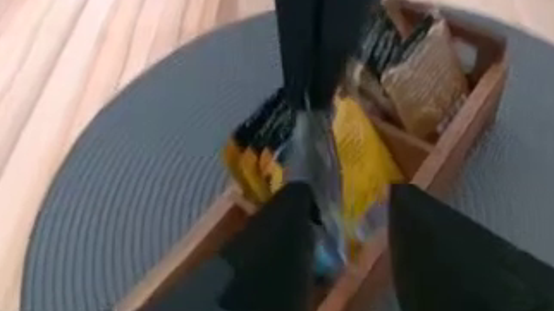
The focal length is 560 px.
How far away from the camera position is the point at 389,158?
28.8 centimetres

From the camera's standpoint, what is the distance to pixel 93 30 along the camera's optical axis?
0.440 meters

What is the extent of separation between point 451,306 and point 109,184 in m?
0.297

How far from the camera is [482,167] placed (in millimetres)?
323

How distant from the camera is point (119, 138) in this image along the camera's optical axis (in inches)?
14.38

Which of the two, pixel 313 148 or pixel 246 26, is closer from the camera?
pixel 313 148

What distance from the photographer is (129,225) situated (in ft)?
1.066

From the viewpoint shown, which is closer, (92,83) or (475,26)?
(475,26)

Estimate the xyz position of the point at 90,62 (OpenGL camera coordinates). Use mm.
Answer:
(-139, 70, -417)

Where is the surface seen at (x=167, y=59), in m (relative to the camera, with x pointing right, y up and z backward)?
(-0.079, 0.071, -0.406)

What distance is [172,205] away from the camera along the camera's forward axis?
13.00 inches

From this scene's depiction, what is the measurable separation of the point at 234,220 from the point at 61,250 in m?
0.113

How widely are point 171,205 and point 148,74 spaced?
0.376 ft

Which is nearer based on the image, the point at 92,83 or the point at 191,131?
the point at 191,131

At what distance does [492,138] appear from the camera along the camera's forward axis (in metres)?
0.335

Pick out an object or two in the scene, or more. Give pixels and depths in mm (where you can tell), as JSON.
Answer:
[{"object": "hanging sachet", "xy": [315, 169]}, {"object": "tray", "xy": [460, 117], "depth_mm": 286}]

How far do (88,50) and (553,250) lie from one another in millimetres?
345

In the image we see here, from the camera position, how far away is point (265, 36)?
413 millimetres
